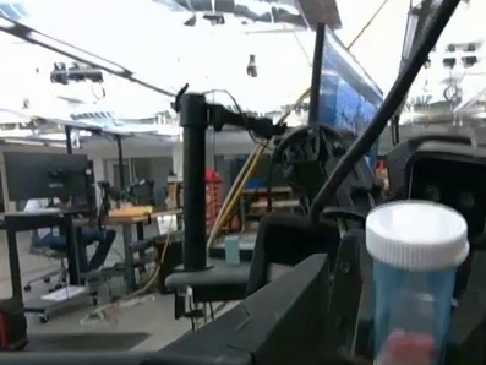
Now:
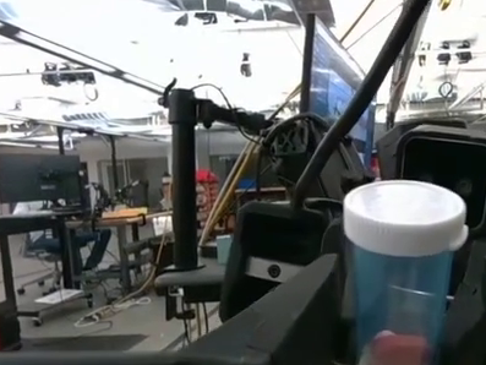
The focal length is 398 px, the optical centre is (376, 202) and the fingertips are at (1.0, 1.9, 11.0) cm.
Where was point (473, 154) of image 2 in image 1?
[475, 172]
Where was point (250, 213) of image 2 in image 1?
[271, 224]
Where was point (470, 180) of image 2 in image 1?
[472, 194]
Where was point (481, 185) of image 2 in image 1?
[483, 200]
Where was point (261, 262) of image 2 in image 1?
[285, 268]
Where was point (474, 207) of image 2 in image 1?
[476, 220]
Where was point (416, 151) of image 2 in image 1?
[424, 167]
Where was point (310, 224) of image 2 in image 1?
[328, 236]
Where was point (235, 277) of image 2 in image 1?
[258, 282]
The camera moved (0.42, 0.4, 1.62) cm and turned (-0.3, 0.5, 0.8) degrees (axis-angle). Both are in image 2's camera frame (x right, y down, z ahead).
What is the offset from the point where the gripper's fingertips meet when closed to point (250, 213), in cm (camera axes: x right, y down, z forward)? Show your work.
Match in image 1: (271, 224)
Lens distortion: small
Without the rotation = (271, 224) rotated by (0.3, -0.5, -0.8) degrees = (268, 223)
Shift in x = 268 - 250 = 18 px
Pixels from centre = 268 - 376 = -108 px
Depth = (focal length * move right - pixels from centre * move ahead) / shift = (398 * 0.42 - (-108) * 1.62) / 18 = (167.16 - (-174.96)) / 18 = 342.12 / 18 = 19.0 cm
Right of the camera = (x - centre x) * depth / focal length = (250 - 376) * 19.0 / 398 = -6.0 cm
Down from the camera = (y - centre y) * depth / focal length = (213 - 202) * 19.0 / 398 = 0.5 cm
Offset = (right, down, depth) - fingertips = (-6.0, 0.5, 19.0) - (1.0, 1.9, 11.0) = (-7.0, -1.4, 8.0) cm
Would the fingertips close on that exact spot? no
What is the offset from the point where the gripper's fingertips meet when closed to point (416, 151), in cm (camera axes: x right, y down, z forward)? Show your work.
Match in image 1: (424, 167)
Lens distortion: small, but the parallax is too slight for a reliable depth
Estimated depth: about 18.9 cm
Right of the camera = (x - centre x) * depth / focal length = (416 - 376) * 18.9 / 398 = 1.9 cm
Down from the camera = (y - centre y) * depth / focal length = (151 - 202) * 18.9 / 398 = -2.4 cm
Offset = (right, down, depth) - fingertips = (1.9, -2.4, 18.9) - (1.0, 1.9, 11.0) = (0.9, -4.3, 7.9) cm
Would the fingertips close on that exact spot? no
